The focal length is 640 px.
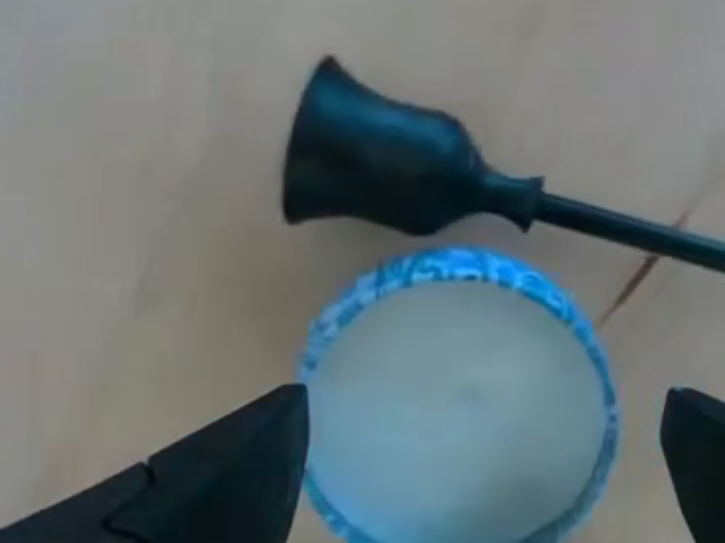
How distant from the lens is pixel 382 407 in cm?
11.1

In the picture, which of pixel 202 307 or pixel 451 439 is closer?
pixel 451 439

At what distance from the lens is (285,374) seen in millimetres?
148

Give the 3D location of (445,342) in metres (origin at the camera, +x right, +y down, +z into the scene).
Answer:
(0.014, 0.012, 0.109)

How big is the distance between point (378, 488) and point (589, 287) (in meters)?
0.065

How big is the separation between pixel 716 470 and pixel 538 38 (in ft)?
0.304

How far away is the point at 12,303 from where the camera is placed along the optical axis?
0.492 ft

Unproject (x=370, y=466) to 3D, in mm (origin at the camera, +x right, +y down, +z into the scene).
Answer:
(2, 35, 114)

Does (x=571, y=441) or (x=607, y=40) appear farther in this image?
(x=607, y=40)

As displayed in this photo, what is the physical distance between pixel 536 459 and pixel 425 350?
2.9 cm

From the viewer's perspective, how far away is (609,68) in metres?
0.133

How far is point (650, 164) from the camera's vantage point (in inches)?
5.32

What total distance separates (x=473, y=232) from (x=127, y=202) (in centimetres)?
7.6

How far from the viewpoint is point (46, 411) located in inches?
6.04

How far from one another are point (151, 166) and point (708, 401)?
0.118m

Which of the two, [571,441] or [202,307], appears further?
[202,307]

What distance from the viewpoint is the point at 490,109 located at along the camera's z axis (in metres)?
0.136

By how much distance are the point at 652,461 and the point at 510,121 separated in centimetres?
8.6

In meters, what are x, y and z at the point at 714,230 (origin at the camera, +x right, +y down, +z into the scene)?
(0.079, -0.009, 0.136)

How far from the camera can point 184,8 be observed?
0.454ft

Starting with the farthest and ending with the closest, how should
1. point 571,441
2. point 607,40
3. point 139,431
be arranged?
point 139,431 → point 607,40 → point 571,441

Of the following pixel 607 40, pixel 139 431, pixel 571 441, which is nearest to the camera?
pixel 571 441

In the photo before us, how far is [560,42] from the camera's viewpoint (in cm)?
13.3
